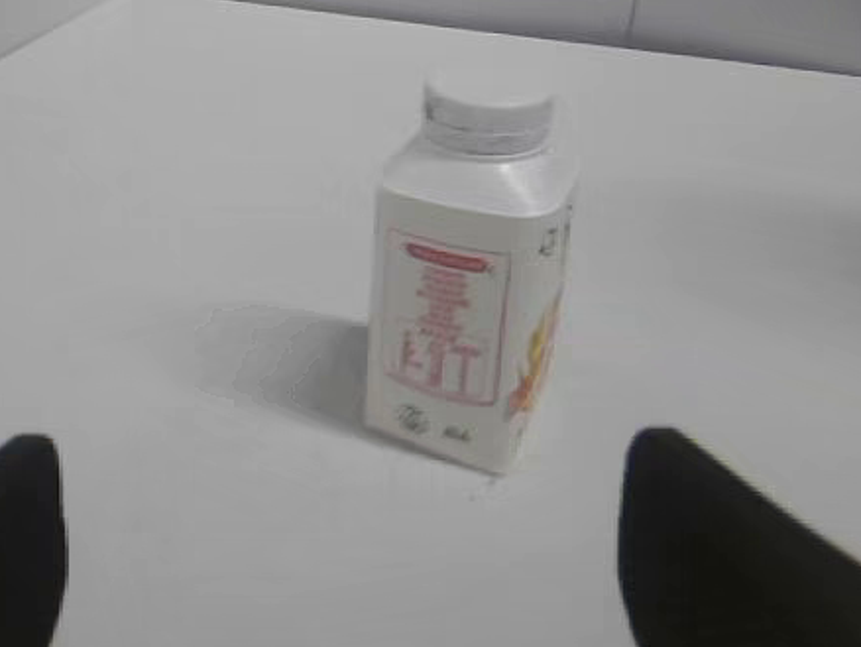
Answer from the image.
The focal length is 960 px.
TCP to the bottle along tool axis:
8 inches
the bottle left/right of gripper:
Right
